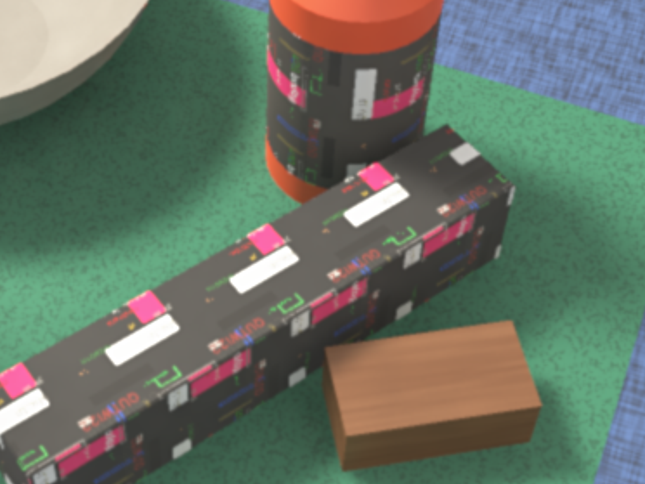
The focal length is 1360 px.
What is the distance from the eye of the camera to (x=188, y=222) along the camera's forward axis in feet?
1.803

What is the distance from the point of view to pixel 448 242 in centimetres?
50.6

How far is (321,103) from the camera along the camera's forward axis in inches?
19.94

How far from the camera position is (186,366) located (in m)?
0.454

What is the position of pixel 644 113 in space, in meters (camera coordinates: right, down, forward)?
(0.141, -0.056, 0.599)

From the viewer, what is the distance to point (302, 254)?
0.486 meters

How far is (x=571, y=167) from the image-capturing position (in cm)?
57.7

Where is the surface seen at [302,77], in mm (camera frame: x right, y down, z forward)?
(-7, -61, 501)

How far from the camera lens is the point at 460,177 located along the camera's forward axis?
1.676ft

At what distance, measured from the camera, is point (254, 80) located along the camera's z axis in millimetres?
600

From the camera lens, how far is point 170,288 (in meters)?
0.474

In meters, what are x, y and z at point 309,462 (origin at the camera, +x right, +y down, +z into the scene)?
(-0.005, 0.078, 0.486)
